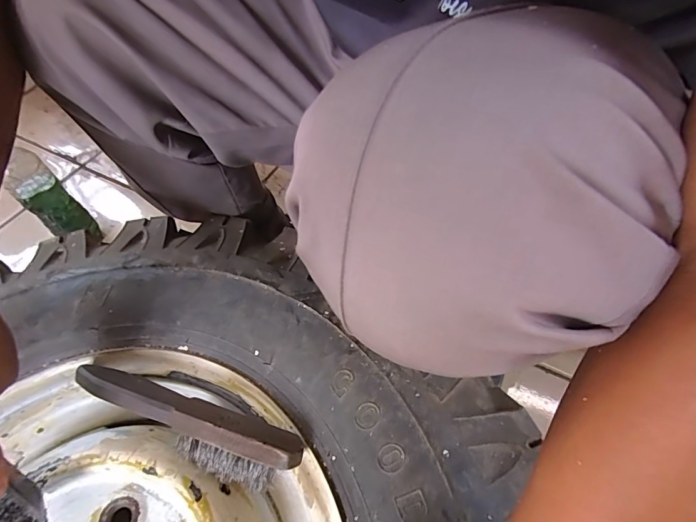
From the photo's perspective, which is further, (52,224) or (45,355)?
(52,224)

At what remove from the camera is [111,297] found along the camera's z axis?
1.314 feet

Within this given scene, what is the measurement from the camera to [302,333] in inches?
14.15

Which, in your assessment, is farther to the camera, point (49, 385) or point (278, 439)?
point (49, 385)

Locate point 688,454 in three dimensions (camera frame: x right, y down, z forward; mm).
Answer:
(113, 64, 129)

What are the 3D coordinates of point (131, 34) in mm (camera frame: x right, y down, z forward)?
(-145, -151, 260)

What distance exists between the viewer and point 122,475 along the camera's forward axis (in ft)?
1.129

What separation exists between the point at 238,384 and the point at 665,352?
33.1cm

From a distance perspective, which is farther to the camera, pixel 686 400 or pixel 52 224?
pixel 52 224

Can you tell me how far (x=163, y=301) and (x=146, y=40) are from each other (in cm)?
23.7

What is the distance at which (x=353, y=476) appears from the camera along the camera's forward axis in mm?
304

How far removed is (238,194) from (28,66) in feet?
0.671

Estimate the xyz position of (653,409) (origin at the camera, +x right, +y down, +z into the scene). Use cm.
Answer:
(10.4, 5.1, 13.3)

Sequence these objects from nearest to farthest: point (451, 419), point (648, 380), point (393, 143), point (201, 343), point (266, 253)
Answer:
point (393, 143) < point (648, 380) < point (451, 419) < point (201, 343) < point (266, 253)

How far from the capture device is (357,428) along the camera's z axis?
313 mm

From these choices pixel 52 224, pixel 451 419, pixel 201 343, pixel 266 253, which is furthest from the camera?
pixel 52 224

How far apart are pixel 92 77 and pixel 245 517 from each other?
356 mm

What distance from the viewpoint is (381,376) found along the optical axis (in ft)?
1.074

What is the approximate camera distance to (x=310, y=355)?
35.0 cm

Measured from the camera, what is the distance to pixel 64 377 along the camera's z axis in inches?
15.25

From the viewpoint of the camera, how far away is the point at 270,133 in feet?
1.087

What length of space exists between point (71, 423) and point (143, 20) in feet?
1.262
